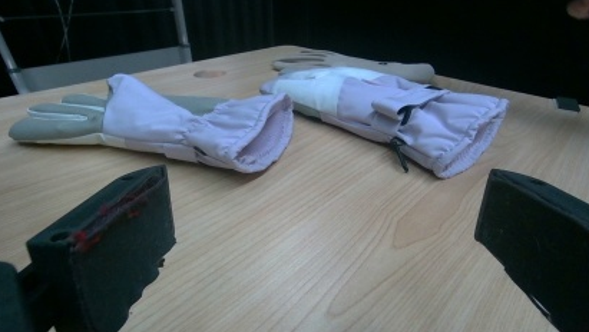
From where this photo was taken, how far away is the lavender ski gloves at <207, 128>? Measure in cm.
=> 23 cm.
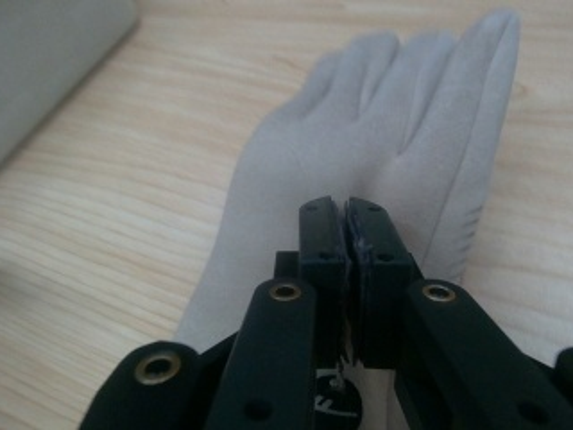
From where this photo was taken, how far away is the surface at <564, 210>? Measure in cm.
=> 15 cm.
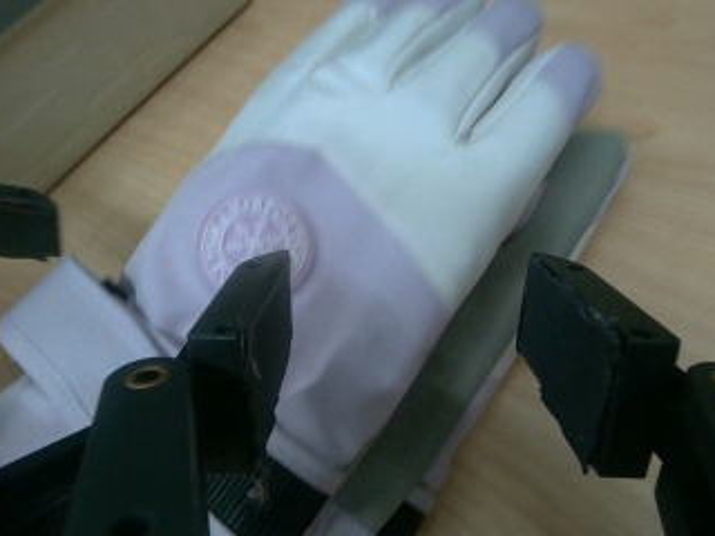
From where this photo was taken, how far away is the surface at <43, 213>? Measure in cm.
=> 16 cm.
